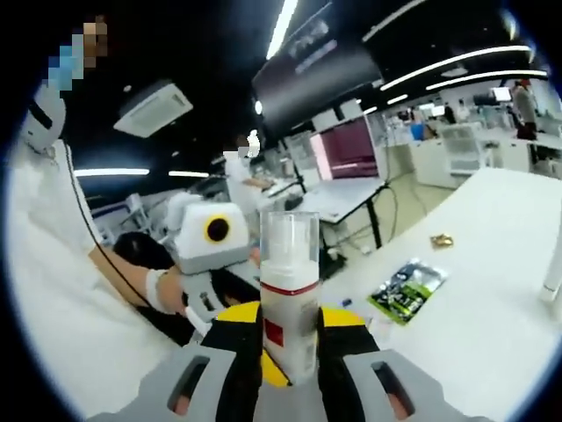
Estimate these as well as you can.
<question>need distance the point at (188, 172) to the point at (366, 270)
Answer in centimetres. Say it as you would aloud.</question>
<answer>Four hundred seventy-five centimetres.</answer>
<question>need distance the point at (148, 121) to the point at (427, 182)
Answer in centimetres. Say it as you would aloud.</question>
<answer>Four hundred nine centimetres.</answer>
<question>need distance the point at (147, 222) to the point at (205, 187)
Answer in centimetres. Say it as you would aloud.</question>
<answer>One hundred eighty-one centimetres.</answer>
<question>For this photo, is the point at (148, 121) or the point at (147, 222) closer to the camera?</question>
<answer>The point at (148, 121).</answer>
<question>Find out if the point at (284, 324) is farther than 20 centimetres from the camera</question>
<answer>No.</answer>
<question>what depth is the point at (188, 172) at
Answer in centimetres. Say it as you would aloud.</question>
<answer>Four hundred three centimetres.</answer>
